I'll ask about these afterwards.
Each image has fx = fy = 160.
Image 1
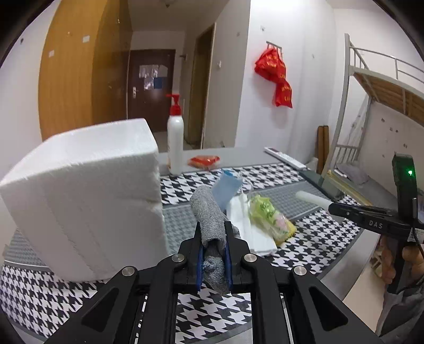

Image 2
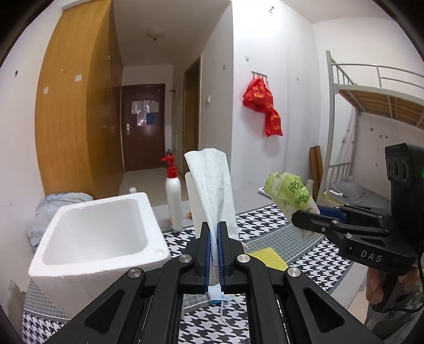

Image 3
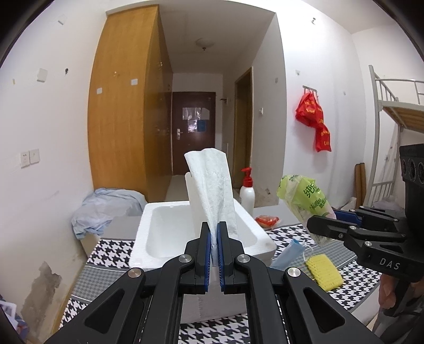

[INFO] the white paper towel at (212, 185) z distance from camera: 14.1 centimetres
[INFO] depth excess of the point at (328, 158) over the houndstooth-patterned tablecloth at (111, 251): 115.1 centimetres
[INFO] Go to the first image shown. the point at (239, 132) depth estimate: 145.8 centimetres
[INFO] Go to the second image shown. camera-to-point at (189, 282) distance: 6.8 centimetres
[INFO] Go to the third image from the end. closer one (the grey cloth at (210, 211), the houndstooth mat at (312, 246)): The grey cloth
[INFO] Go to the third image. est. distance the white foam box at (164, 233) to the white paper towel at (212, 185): 21.4 centimetres
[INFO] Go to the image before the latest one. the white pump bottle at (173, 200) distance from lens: 39.6 centimetres
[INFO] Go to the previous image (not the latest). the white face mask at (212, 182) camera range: 14.1 centimetres
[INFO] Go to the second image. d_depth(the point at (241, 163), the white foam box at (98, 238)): 133.8 centimetres
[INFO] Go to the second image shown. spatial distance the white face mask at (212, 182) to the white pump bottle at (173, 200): 27.6 centimetres
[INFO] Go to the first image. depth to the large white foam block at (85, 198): 9.8 centimetres
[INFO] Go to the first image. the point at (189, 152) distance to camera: 54.9 centimetres
